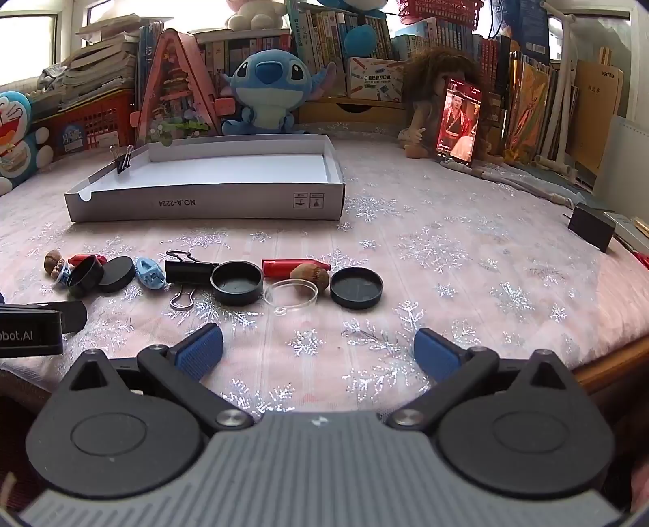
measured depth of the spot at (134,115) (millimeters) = 481
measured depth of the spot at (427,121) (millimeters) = 514
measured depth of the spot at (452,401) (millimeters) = 61
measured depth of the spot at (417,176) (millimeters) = 400
